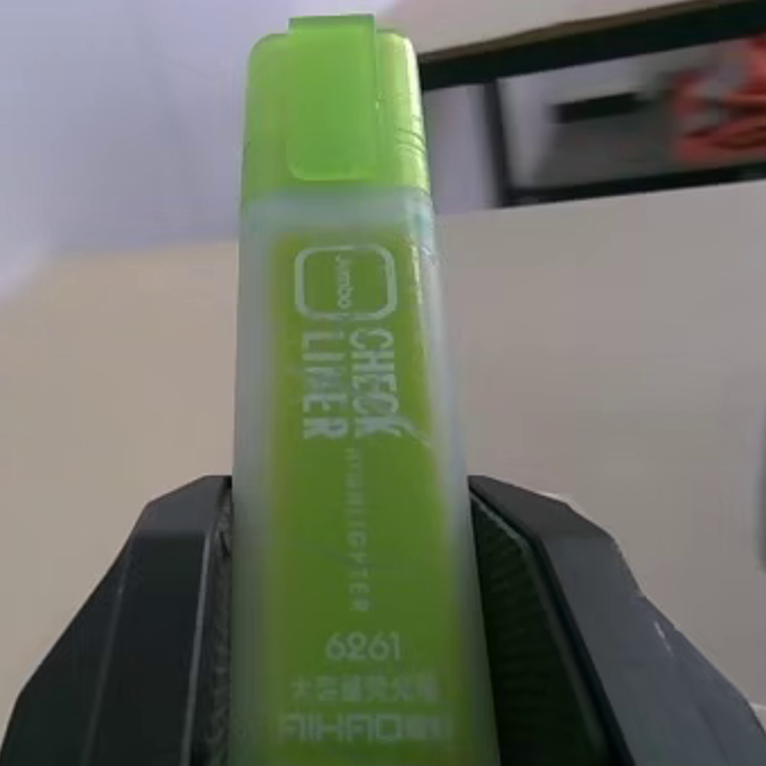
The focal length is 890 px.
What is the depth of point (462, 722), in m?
0.076
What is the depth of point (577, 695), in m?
0.062
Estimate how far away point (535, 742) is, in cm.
6.9
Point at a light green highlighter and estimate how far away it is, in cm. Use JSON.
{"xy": [363, 753], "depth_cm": 7.6}
